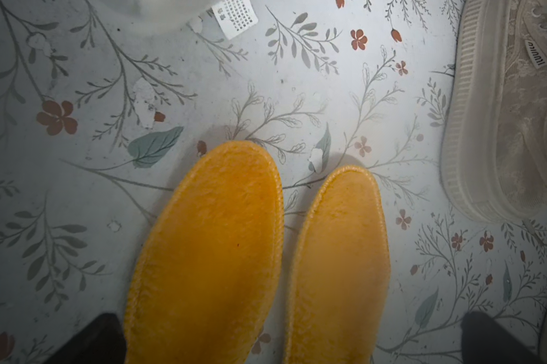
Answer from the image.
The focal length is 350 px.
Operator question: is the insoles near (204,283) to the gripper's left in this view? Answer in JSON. {"estimate": true}
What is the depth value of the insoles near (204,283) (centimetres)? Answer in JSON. {"estimate_cm": 18.7}
